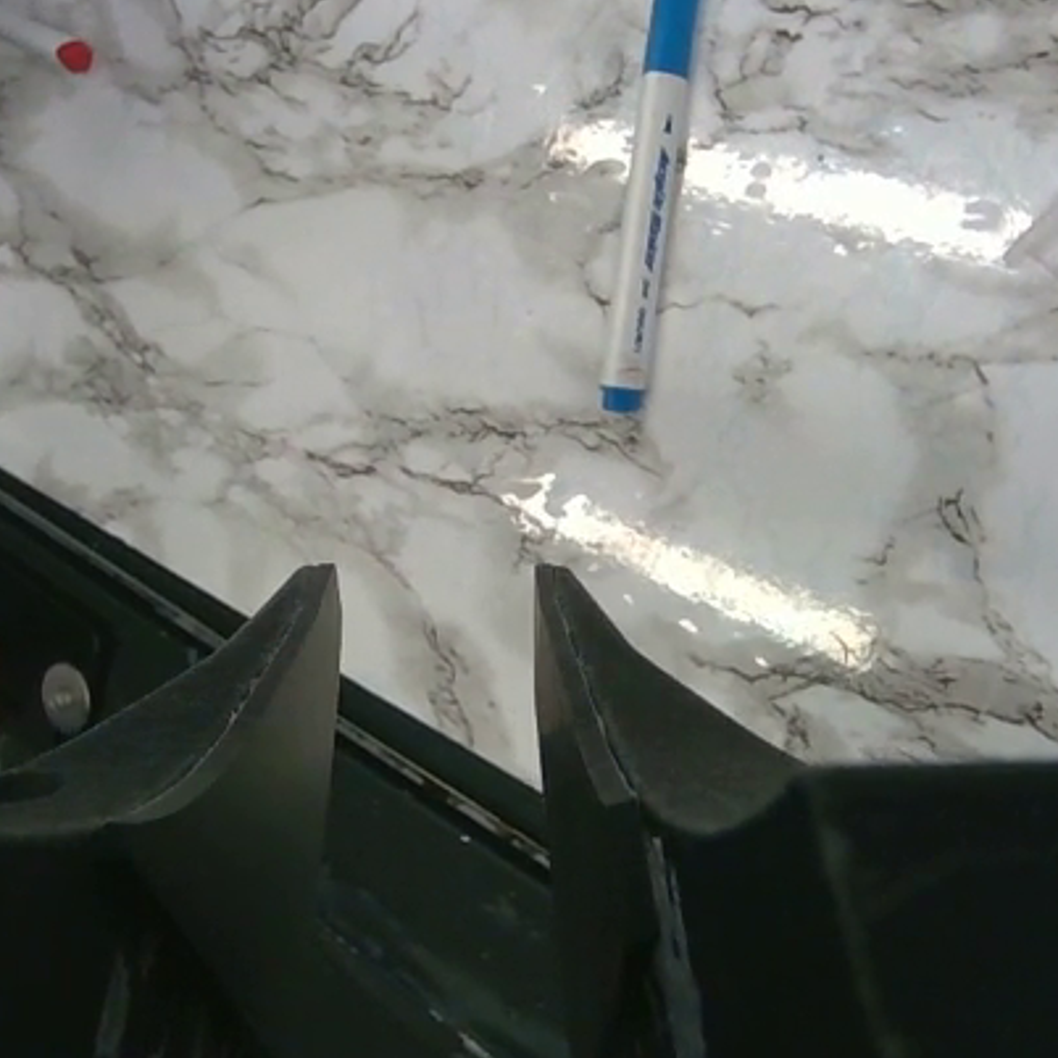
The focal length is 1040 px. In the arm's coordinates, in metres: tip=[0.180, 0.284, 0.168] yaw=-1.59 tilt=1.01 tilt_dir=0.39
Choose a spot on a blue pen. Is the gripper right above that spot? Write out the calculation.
Blue pen: pixel (661, 130)
Going straight down, the gripper lands at: (762, 538)
Offset right in the picture ≈ -0.021 m
Offset up in the picture ≈ 0.111 m
Picture right, in the arm's axes = (cos(yaw), sin(yaw)) = (cos(-1.59), sin(-1.59)) = (-0.019, -1.000)
Picture up, in the arm's axes = (-sin(yaw), cos(yaw)) = (1.000, -0.019)
Move = offset right * picture right + offset up * picture up = -0.021 * (-0.019, -1.000) + 0.111 * (1.000, -0.019) = (0.111, 0.019) m
New position = tip + move = (0.180, 0.284) + (0.111, 0.019) = (0.291, 0.303) m
Distance to move = sqrt(0.111^2 + 0.019^2) = 0.113 m
Lined up (within 0.02 m)? 0.113 >= 0.02, so no
